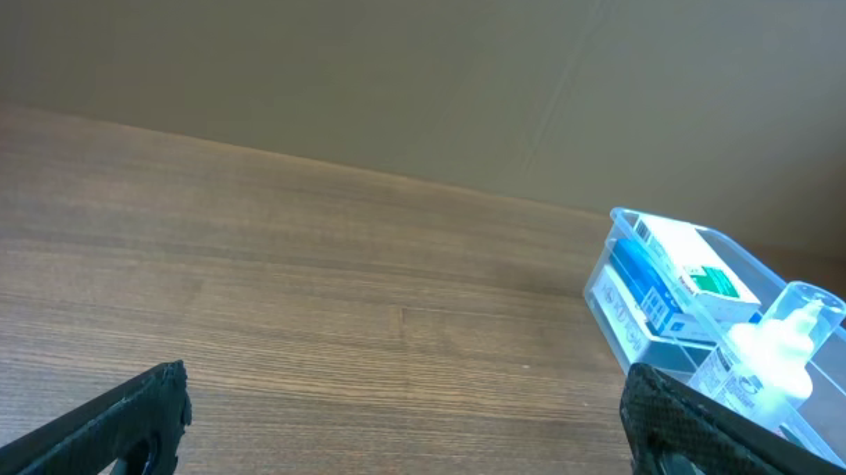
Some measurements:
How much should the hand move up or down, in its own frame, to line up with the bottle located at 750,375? 5.3 inches down
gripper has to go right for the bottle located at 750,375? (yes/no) yes
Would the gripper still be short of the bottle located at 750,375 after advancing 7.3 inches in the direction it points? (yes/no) no
